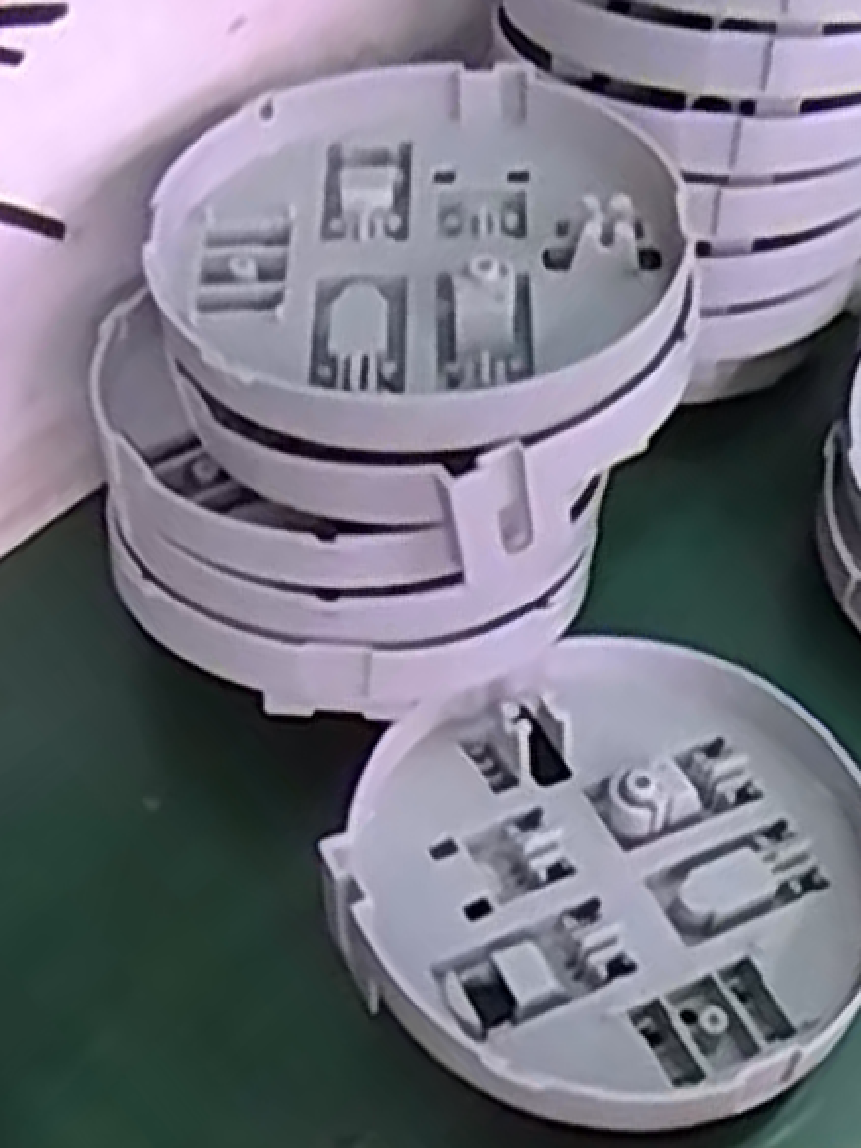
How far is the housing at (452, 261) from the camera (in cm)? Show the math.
Edges: (142, 258), (693, 258)
Physical span ≈ 11.0 cm
Apparent span = 693 − 142 = 551 px
Focal length ≈ 1550 px
Distance = focal length × physical span ÷ apparent span = 1550 × 11.0 ÷ 551 = 30.9 cm
